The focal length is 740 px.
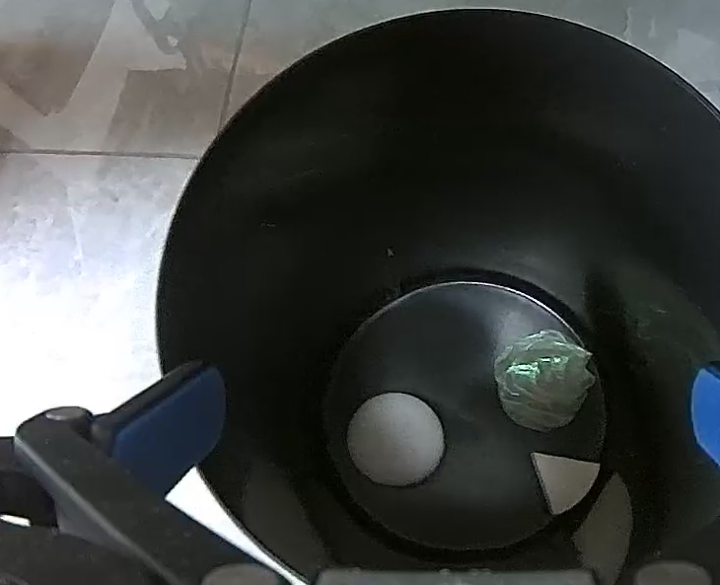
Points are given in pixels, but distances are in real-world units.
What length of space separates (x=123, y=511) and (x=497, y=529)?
0.397 meters

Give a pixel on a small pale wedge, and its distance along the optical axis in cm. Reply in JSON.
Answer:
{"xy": [563, 480], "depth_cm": 44.2}

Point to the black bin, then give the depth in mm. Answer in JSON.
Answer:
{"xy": [266, 160], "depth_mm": 275}

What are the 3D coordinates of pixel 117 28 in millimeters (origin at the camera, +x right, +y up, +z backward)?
(-227, 231, -615)

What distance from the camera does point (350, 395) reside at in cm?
47.8

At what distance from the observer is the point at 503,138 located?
1.058ft

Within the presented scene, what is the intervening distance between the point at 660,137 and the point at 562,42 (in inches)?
2.14

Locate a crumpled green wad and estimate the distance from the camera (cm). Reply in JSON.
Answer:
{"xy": [541, 379], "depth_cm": 44.0}

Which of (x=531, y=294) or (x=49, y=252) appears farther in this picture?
(x=49, y=252)

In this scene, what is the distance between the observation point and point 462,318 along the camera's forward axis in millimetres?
486

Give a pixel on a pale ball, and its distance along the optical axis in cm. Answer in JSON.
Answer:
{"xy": [395, 438], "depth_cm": 45.8}

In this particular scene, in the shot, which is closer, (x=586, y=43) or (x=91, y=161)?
(x=586, y=43)

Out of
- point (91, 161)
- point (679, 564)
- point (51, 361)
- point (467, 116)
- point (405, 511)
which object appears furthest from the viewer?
point (91, 161)

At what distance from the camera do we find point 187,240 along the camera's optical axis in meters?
0.247

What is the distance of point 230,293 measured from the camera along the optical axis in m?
0.283

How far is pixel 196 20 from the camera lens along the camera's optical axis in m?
0.607

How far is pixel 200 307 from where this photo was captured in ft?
0.847

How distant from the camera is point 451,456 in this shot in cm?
45.8

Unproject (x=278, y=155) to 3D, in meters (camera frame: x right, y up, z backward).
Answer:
(-0.032, 0.052, -0.279)

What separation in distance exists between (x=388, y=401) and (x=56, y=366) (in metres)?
0.252

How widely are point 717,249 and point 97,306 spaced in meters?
0.433
